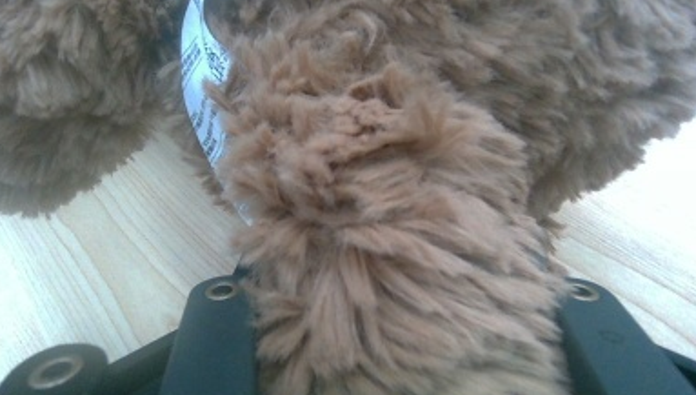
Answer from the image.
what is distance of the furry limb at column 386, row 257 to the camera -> about 6.5 cm
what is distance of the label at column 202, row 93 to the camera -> about 8.3 cm
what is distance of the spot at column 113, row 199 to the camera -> about 19.3 cm
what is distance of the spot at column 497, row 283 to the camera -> about 6.4 cm
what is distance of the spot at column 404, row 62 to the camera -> about 7.4 cm
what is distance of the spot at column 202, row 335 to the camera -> about 6.0 cm
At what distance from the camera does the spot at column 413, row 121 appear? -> about 6.9 cm
